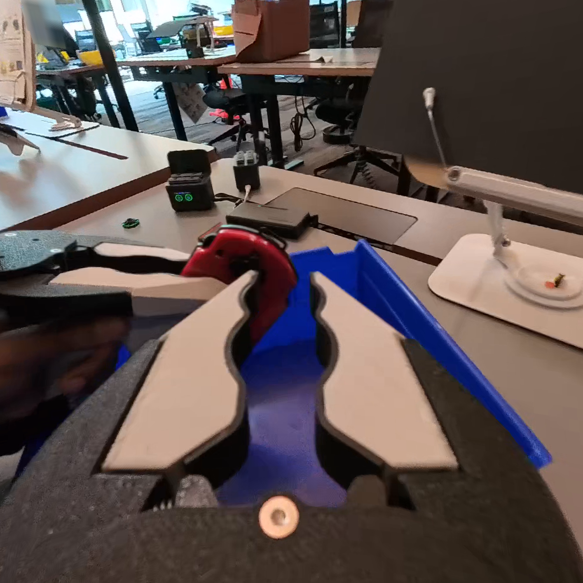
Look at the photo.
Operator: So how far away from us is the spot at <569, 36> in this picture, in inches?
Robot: Roughly 10 in.
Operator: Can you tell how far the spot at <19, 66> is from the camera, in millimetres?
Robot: Roughly 949 mm.
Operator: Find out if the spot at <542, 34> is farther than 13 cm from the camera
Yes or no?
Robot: Yes.
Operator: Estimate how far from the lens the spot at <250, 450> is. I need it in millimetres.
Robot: Roughly 261 mm.
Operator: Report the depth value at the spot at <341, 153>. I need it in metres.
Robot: Roughly 2.99 m.
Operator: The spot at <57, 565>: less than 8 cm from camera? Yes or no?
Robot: Yes.
